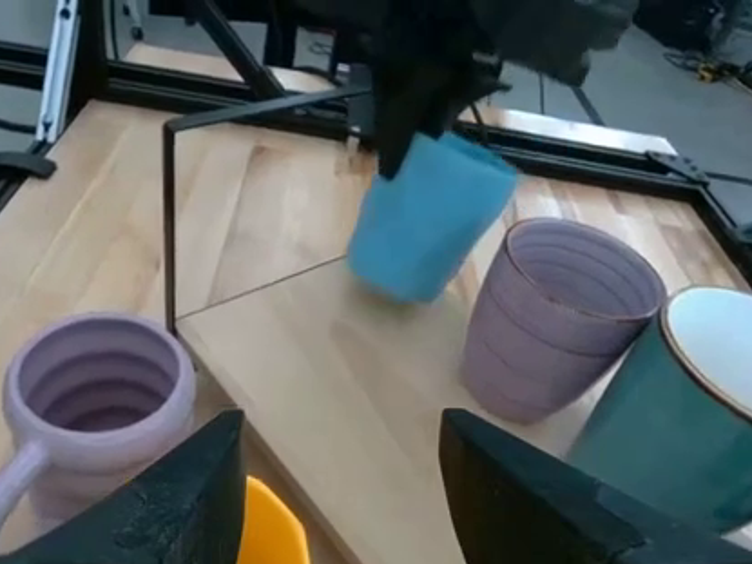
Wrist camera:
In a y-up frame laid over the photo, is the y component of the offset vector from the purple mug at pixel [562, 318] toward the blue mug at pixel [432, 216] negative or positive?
positive
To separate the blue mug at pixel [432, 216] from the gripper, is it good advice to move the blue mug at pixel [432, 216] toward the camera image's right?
yes
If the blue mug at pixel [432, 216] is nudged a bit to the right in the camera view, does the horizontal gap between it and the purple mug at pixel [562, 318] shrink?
yes
